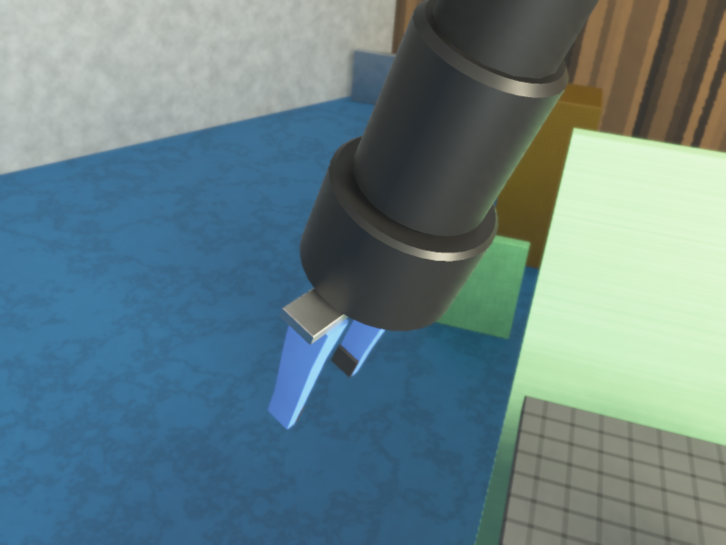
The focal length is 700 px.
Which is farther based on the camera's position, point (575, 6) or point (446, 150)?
point (446, 150)

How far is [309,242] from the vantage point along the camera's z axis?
290 mm

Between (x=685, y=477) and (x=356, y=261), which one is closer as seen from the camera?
(x=356, y=261)

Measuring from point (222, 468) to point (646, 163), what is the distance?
1090 millimetres

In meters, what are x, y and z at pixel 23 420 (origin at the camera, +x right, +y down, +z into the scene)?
(-0.761, 0.330, 1.570)

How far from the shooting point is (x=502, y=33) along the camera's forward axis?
0.683 ft

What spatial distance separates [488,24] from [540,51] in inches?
0.72

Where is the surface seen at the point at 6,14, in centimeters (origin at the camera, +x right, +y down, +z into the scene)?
(-122.4, -88.7, 240.9)

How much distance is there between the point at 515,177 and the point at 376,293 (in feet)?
6.509

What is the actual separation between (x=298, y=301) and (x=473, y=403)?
4.924 feet

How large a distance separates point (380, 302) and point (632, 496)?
48.4cm

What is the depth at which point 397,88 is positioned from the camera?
0.773 feet

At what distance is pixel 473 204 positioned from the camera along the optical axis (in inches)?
9.95

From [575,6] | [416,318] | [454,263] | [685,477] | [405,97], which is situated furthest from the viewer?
[685,477]

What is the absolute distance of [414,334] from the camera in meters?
1.950

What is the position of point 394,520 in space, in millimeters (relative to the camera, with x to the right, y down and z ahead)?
(63, 499, 1408)

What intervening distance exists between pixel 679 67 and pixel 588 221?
2294 mm

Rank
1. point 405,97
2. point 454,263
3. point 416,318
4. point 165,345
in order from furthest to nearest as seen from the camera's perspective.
point 165,345 → point 416,318 → point 454,263 → point 405,97

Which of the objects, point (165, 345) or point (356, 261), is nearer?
point (356, 261)

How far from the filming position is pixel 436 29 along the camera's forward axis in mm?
222

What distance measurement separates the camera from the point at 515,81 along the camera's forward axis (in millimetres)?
216

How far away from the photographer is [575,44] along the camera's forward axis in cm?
303.0

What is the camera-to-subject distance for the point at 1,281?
2.029 m
